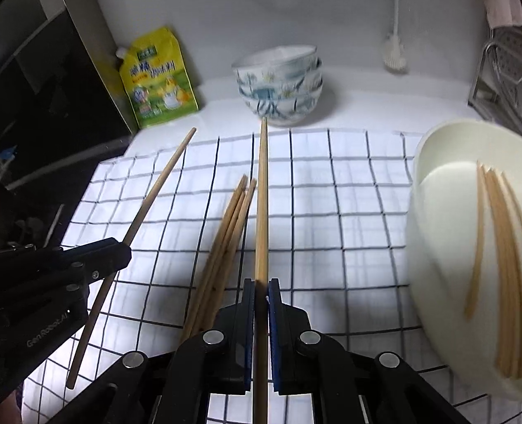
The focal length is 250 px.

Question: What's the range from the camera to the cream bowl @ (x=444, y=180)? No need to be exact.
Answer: Close to 223mm.

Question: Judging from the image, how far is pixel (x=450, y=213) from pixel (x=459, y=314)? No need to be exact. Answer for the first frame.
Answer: 136mm or so.

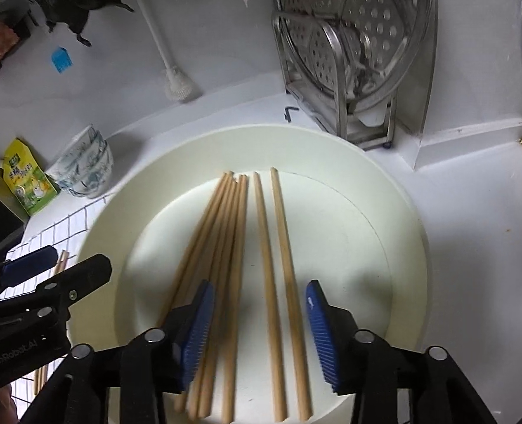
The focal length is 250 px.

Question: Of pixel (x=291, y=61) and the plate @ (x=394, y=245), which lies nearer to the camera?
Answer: The plate @ (x=394, y=245) is nearer.

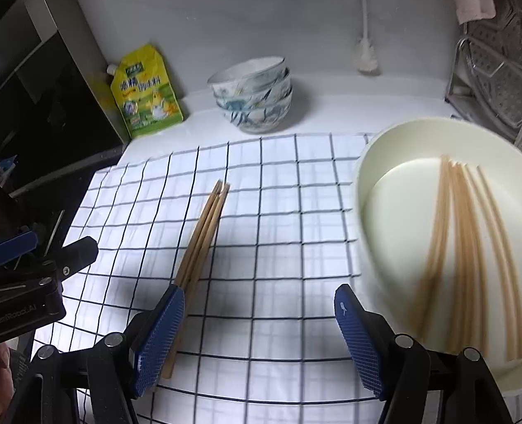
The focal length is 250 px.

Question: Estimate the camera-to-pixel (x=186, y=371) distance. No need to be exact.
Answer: About 196mm.

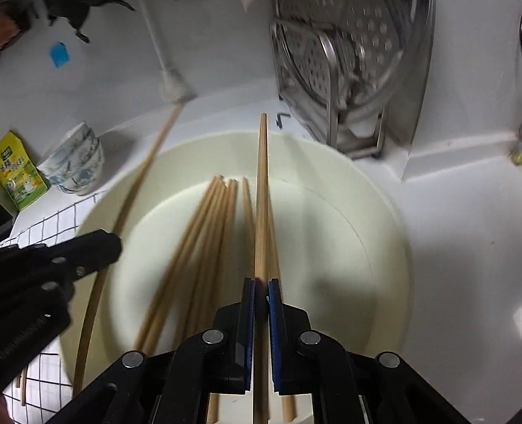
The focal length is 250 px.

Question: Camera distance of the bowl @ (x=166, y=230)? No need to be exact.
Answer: Approximately 260mm.

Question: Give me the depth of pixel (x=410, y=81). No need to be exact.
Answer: Depth: 216mm.

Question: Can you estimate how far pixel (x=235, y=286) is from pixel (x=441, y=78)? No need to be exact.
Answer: Looks like 305mm.

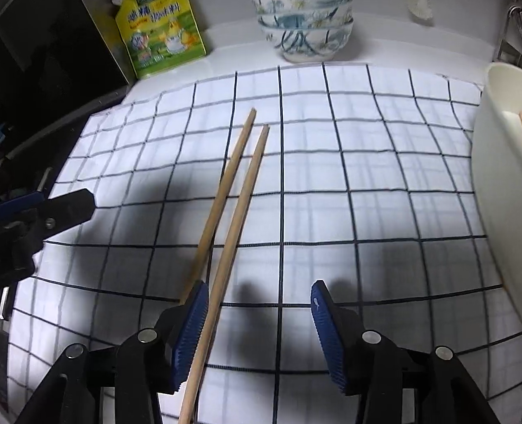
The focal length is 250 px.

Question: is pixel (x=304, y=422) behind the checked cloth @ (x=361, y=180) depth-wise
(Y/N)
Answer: N

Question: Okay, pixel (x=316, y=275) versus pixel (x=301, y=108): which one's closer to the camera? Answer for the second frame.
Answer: Pixel (x=316, y=275), by the look of it.

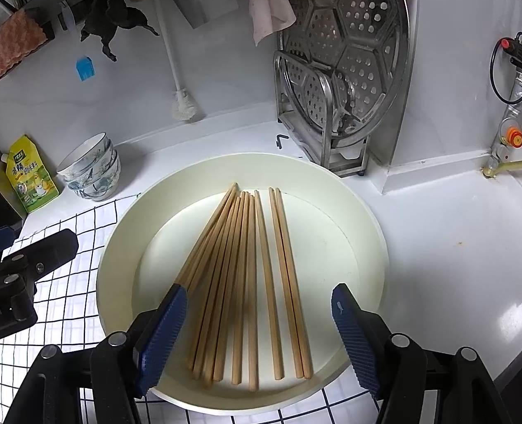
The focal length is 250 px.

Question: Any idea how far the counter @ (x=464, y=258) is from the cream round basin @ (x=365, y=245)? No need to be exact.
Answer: It's about 186mm.

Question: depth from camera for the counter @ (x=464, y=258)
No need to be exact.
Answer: I'd say 272mm.

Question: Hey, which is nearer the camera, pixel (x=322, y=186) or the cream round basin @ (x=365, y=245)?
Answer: The cream round basin @ (x=365, y=245).

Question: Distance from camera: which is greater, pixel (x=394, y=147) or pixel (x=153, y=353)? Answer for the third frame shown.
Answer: Looks like pixel (x=394, y=147).

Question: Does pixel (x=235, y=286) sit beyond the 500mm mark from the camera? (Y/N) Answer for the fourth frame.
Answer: N

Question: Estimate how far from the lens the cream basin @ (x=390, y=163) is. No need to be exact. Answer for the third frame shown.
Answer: The depth is 257mm.

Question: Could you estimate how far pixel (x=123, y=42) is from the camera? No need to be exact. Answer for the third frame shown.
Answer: I'd estimate 349mm.

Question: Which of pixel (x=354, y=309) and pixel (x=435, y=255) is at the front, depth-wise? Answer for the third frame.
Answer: Pixel (x=354, y=309) is closer to the camera.

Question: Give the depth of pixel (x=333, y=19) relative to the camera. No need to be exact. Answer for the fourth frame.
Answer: Depth: 203mm.

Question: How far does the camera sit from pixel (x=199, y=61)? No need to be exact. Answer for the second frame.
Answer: Maybe 375mm.

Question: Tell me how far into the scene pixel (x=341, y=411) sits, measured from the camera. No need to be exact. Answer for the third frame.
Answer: The camera is 154mm from pixel (x=341, y=411).

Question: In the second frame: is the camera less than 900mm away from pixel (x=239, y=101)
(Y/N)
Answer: Y

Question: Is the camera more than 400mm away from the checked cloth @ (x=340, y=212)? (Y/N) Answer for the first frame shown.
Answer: N

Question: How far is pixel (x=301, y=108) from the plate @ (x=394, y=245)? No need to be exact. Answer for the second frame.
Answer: Roughly 298mm in a straight line.

